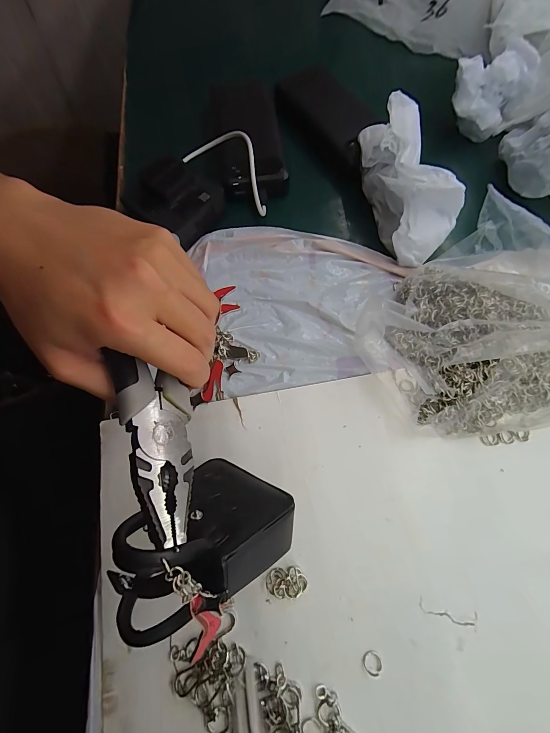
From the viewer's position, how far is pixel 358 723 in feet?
0.684

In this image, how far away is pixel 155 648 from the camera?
220 millimetres

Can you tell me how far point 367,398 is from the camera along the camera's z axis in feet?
0.911

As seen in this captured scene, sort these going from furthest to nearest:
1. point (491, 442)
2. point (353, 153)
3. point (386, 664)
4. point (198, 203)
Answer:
1. point (353, 153)
2. point (198, 203)
3. point (491, 442)
4. point (386, 664)

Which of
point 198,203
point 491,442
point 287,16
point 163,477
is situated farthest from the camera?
point 287,16

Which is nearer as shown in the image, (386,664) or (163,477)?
(163,477)

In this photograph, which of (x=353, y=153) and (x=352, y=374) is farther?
(x=353, y=153)

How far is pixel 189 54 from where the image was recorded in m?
0.642

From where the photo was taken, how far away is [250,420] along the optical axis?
10.59 inches

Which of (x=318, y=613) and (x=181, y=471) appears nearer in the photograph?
(x=181, y=471)

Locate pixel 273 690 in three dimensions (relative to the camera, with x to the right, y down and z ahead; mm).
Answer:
(-1, 219, 209)

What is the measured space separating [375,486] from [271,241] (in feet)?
0.828

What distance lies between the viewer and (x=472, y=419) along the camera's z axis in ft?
0.854

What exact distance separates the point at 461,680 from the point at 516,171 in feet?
1.510

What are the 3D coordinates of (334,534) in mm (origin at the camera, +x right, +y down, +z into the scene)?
(47, 131, 242)

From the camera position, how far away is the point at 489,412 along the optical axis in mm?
257

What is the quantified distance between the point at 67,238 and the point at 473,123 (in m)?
0.449

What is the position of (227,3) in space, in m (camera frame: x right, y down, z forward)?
(-0.086, -0.657, 0.559)

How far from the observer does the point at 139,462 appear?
0.147 m

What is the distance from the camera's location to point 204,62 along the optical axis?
0.684m

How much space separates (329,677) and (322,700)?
1.3 centimetres

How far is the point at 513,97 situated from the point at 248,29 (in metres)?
0.555

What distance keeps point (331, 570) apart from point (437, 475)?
0.115m
